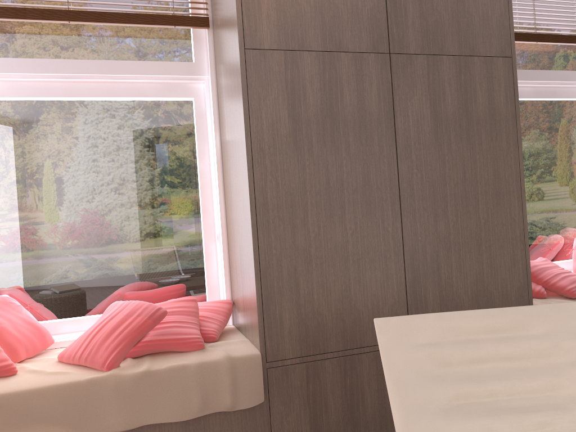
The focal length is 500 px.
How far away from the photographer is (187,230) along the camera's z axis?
2714mm

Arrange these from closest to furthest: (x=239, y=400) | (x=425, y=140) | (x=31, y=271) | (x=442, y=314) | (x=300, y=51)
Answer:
1. (x=442, y=314)
2. (x=239, y=400)
3. (x=300, y=51)
4. (x=425, y=140)
5. (x=31, y=271)

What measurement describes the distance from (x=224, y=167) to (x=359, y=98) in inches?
31.2

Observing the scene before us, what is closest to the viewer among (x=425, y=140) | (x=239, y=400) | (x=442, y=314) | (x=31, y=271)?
(x=442, y=314)

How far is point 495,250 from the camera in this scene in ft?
7.98

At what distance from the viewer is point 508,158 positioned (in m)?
2.47

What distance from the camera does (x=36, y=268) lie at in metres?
2.50

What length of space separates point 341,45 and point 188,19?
875 mm

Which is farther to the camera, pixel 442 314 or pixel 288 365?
pixel 288 365

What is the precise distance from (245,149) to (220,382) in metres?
0.96

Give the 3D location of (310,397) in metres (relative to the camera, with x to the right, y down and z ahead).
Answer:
(0.10, 0.78, 2.14)

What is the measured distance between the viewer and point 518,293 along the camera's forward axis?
8.09 feet

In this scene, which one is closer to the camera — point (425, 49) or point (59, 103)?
point (425, 49)

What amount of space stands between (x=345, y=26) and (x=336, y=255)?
1.02 m

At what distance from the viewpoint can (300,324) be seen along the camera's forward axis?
7.00 feet

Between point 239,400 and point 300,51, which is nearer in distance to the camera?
point 239,400

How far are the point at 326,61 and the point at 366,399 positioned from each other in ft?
4.94

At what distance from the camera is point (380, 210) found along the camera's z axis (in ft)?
7.40

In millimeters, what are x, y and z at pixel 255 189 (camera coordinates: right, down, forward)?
(-136, -110, 2091)

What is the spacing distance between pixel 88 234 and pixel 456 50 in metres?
2.05

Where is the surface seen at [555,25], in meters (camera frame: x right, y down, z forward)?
(1.82, -1.30, 3.40)

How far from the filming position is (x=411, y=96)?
231 centimetres

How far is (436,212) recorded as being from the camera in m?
2.34
